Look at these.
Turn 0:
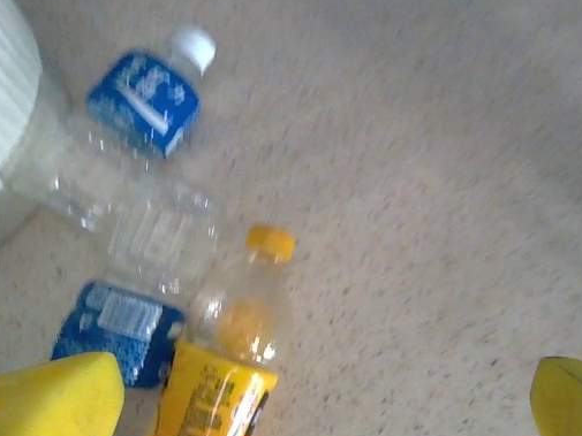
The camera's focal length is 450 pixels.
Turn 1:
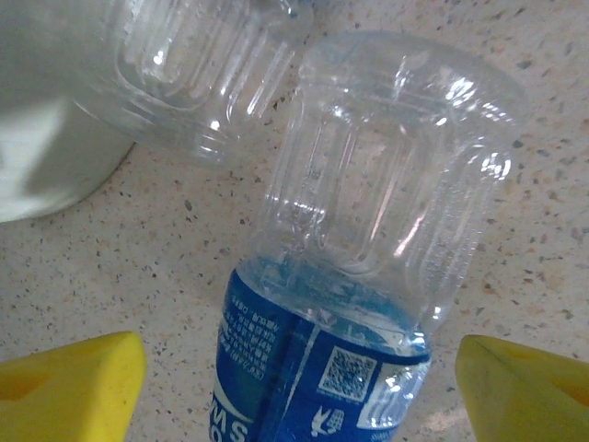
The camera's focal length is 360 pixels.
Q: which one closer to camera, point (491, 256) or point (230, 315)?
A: Point (230, 315)
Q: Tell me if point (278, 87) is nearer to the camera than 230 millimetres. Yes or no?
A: Yes
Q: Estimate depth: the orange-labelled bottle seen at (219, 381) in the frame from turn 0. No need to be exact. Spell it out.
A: Two hundred thirty-five millimetres
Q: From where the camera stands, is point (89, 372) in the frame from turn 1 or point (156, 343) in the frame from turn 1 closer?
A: Point (89, 372) in the frame from turn 1
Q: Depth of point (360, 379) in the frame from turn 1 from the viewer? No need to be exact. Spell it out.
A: Eighty-six millimetres
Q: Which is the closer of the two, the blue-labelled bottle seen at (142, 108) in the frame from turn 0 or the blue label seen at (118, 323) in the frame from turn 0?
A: The blue label
